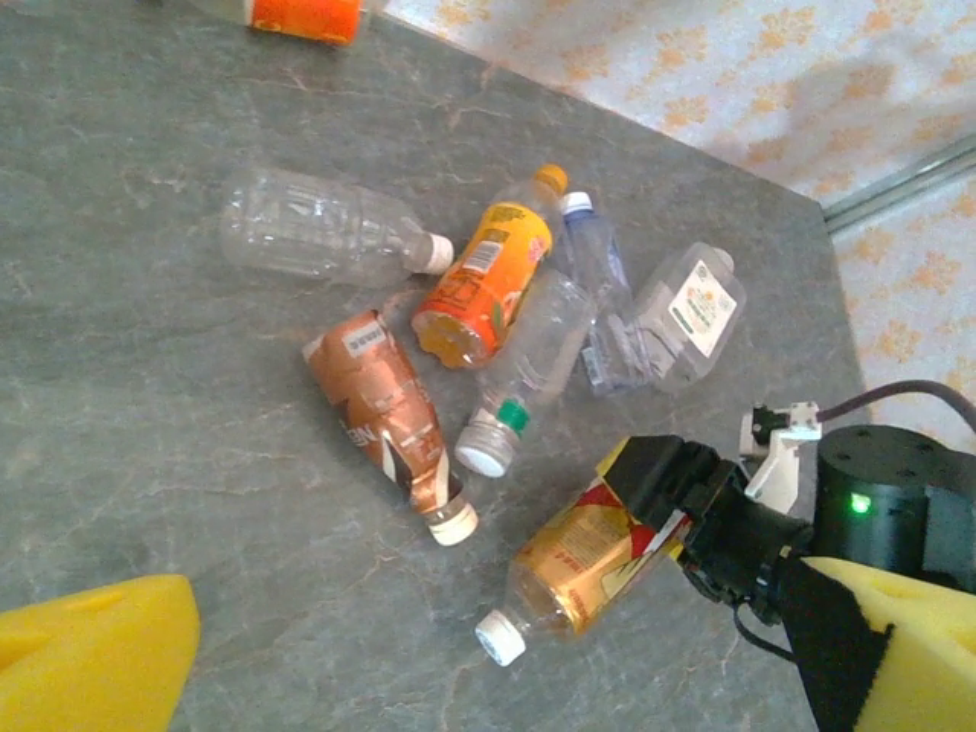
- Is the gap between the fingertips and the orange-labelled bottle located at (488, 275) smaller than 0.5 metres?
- Yes
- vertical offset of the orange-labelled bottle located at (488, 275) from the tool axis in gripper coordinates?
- Down: 0.06 metres
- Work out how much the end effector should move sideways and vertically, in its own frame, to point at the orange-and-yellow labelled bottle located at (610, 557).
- Right: 0.08 metres / down: 0.20 metres
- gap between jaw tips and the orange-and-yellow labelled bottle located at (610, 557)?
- 0.31 metres
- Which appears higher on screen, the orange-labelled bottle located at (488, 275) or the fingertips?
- The orange-labelled bottle located at (488, 275)
